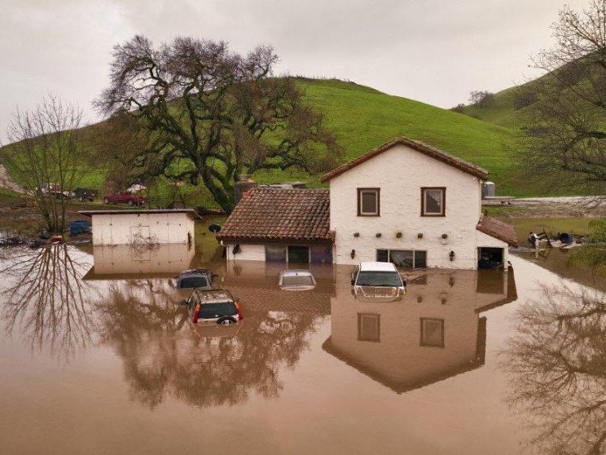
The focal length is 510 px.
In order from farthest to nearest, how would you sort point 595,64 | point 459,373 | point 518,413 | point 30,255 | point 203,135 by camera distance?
point 203,135 → point 30,255 → point 595,64 → point 459,373 → point 518,413

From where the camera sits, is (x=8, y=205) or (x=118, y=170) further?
(x=8, y=205)

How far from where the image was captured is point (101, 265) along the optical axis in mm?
31158

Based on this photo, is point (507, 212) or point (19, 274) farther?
point (507, 212)

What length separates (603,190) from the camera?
90.8 feet

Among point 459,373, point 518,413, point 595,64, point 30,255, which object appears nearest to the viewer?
point 518,413

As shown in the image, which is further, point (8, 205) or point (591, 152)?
point (8, 205)

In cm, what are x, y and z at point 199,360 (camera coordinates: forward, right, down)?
(1531, -312, 397)

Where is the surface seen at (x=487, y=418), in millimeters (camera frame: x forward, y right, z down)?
(11670, 4200, 4348)

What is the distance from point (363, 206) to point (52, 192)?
1286 inches

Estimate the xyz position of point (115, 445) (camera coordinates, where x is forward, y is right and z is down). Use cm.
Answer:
(1065, -392, 455)

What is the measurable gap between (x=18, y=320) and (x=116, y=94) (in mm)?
28171

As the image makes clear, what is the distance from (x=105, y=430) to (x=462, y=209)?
68.9 ft

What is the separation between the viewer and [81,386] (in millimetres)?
13659

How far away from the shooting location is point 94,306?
72.3 ft

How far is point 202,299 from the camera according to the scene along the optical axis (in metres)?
18.7

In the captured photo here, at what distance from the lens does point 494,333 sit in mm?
17668

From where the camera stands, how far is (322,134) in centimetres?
4664

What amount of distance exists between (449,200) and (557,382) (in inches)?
574

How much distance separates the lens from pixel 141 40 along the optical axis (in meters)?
42.6

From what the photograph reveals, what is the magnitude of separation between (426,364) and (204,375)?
640 cm

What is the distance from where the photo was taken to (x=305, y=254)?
30.0 metres

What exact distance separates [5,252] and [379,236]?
26255mm
